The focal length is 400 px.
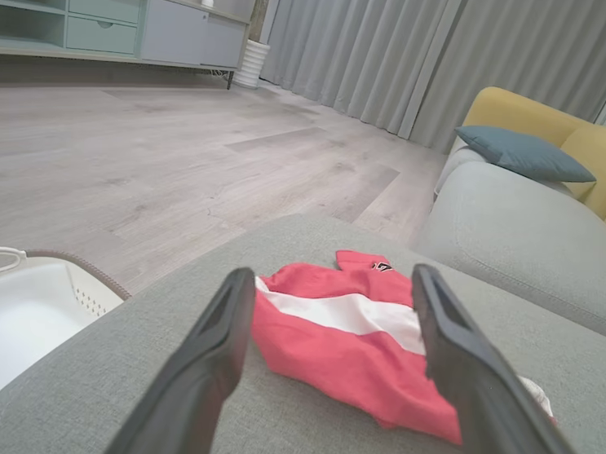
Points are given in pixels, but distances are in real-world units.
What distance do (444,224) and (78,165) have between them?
3.665ft

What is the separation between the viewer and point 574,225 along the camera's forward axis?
1.012m

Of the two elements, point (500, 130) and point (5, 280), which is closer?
point (5, 280)

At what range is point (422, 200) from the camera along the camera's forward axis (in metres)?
2.103

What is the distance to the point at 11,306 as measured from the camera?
2.021ft

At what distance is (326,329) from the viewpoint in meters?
0.281

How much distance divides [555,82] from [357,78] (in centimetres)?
171.1

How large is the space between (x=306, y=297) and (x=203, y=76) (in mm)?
3361

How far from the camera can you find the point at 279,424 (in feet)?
0.801

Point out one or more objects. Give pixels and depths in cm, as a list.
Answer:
- blue pillow (525, 155): 161.9 cm

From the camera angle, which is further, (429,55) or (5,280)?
(429,55)

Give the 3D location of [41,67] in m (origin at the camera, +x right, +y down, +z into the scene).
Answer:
(-1.358, -0.832, 2.157)

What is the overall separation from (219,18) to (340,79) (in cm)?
148.3

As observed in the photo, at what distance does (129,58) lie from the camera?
2.184m

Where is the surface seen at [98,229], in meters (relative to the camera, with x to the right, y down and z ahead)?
(-0.511, 0.007, 1.030)

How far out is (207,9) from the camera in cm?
254.2

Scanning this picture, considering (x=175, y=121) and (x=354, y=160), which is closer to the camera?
(x=175, y=121)

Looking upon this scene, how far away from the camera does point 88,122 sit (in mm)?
1643
